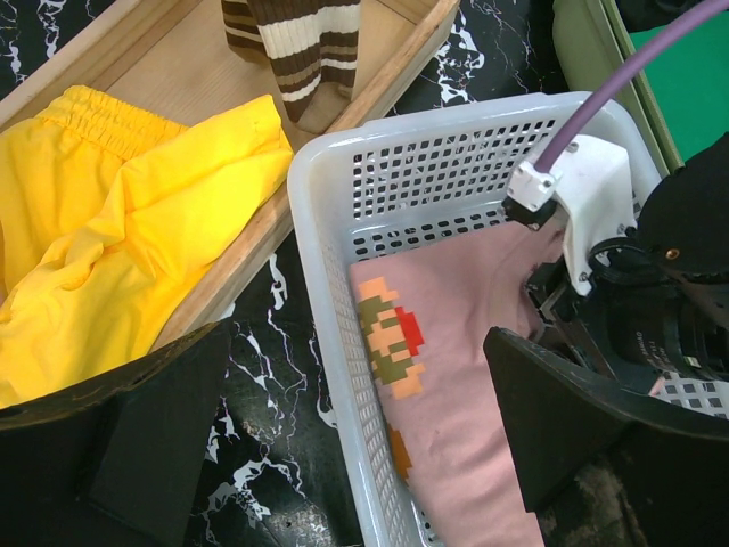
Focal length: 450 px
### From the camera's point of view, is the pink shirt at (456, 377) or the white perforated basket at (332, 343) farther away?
the pink shirt

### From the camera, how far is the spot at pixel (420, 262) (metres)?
roughly 0.367m

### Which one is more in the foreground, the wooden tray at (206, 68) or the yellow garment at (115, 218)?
the yellow garment

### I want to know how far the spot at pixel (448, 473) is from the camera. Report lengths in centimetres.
roughly 31.4cm

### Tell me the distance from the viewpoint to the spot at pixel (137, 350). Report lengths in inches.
roughly 12.0in

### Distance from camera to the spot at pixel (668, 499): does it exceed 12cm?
no

